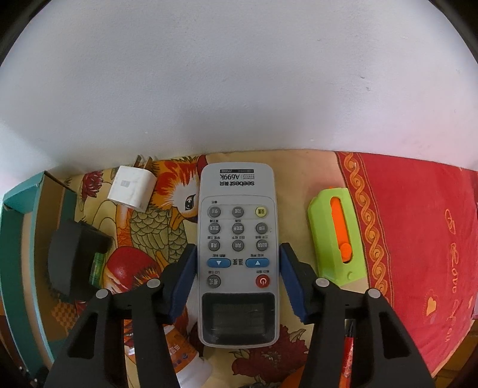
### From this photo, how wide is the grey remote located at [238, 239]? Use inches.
Around 1.9 in.

